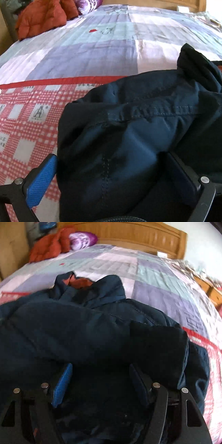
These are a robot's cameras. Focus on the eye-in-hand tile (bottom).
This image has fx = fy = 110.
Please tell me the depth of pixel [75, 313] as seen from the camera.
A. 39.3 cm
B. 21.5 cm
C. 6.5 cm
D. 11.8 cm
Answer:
D. 11.8 cm
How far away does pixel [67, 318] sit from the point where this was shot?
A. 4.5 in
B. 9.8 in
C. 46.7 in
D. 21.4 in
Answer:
A. 4.5 in
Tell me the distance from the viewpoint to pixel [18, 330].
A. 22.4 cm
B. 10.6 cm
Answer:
B. 10.6 cm
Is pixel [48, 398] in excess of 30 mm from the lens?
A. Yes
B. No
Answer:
A. Yes
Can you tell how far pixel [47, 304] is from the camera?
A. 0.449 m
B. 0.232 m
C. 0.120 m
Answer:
C. 0.120 m
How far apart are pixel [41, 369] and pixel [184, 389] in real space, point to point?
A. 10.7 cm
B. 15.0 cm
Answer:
B. 15.0 cm
